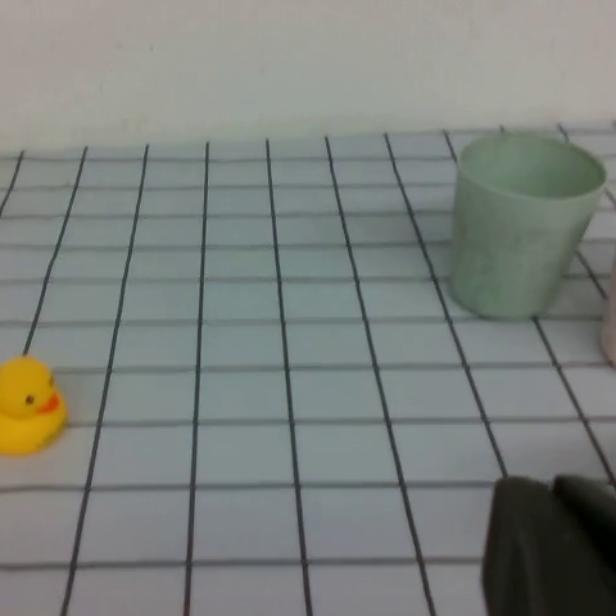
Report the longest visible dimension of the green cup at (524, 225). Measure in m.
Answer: roughly 0.102 m
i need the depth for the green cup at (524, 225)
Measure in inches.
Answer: roughly 14.7 in
